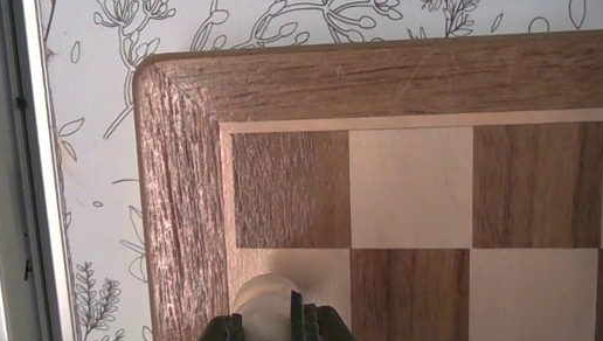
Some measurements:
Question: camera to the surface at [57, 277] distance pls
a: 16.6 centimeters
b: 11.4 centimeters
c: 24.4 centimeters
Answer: a

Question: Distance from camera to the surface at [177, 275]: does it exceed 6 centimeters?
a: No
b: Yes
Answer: b

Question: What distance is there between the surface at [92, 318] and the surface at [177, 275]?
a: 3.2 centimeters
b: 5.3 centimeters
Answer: b

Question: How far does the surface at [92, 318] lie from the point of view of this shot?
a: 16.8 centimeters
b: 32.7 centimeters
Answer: a

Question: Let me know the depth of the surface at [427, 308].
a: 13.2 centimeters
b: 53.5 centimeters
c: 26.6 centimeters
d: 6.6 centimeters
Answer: a

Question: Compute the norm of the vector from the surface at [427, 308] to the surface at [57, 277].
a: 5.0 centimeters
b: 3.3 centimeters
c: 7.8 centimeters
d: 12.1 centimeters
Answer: d

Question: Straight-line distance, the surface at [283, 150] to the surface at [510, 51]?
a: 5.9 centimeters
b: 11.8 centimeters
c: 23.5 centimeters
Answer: a

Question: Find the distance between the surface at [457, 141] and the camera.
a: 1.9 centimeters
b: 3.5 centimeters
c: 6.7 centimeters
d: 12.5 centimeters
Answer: d

